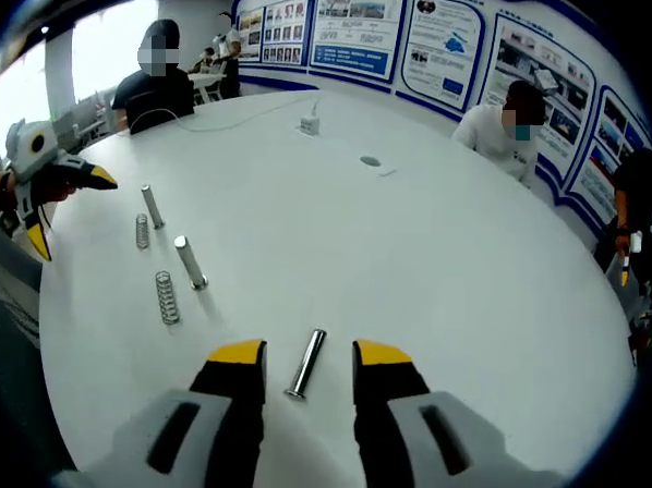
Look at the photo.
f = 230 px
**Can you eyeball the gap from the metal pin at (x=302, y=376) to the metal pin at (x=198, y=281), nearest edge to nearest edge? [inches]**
approx. 4.2 inches

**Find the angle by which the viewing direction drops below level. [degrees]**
approx. 46 deg

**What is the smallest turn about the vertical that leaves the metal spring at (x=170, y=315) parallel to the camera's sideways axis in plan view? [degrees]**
approx. 54 deg

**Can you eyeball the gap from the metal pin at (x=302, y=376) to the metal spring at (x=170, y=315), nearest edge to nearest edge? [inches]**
approx. 4.3 inches

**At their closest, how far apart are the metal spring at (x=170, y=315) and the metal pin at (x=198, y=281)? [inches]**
approx. 0.8 inches

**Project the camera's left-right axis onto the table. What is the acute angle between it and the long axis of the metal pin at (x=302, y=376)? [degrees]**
approx. 75 deg

